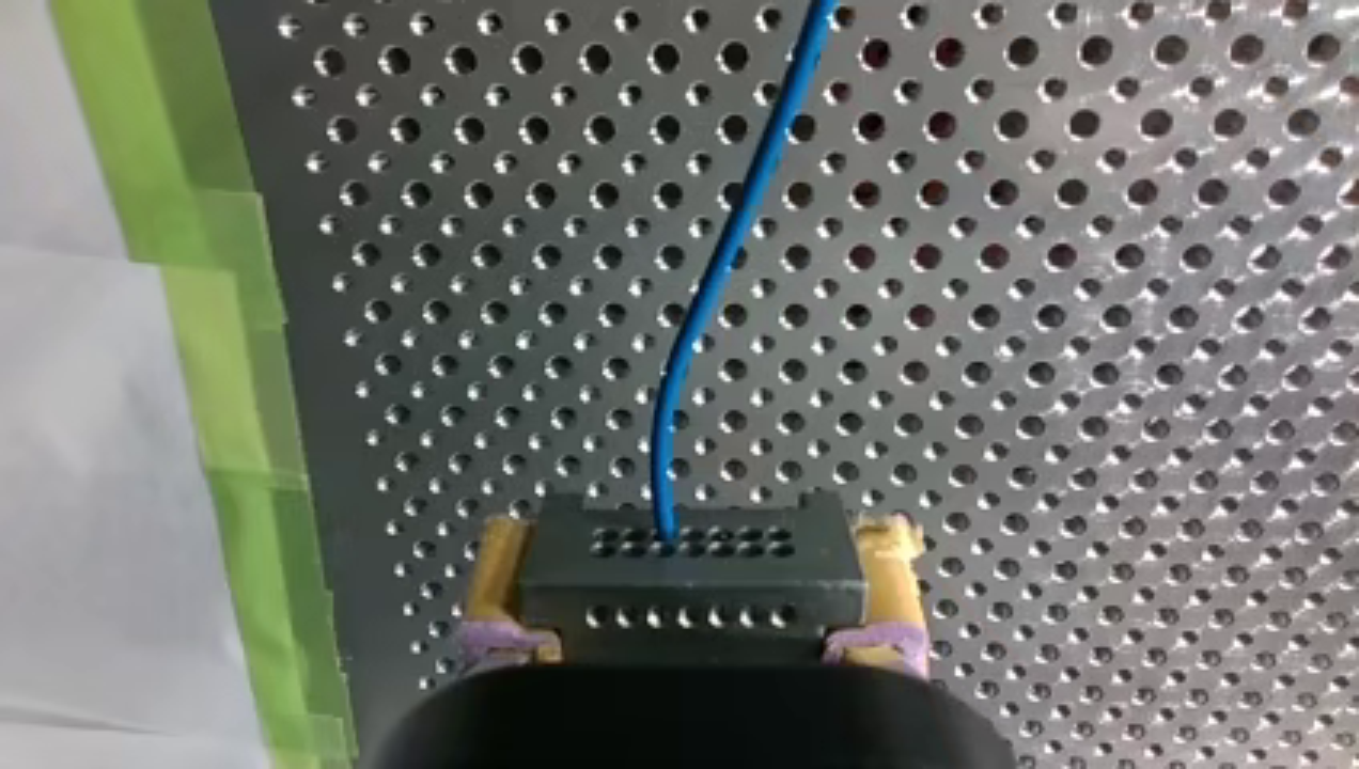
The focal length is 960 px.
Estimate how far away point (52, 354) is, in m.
0.351
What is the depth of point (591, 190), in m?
0.301
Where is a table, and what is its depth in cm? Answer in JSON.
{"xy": [1040, 322], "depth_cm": 31.1}
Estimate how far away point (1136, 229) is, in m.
0.291
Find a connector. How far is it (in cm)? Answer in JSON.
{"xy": [690, 584], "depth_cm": 11.1}
